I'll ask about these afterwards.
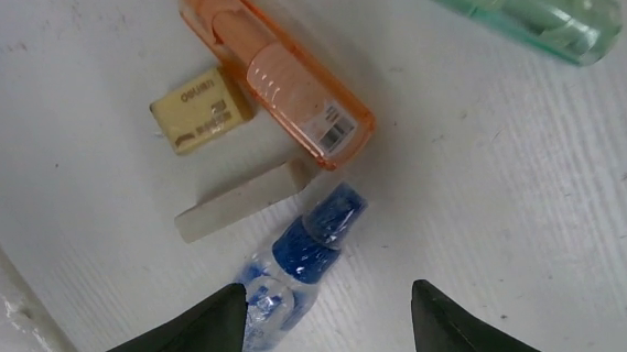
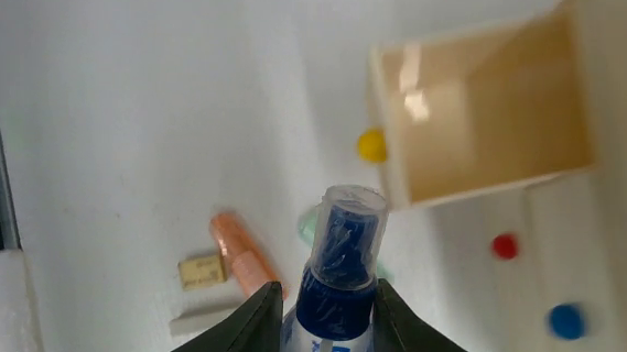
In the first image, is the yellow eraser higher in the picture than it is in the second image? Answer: yes
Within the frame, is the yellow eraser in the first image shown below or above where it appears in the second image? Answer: above
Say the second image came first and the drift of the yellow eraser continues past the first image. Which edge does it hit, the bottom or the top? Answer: the top
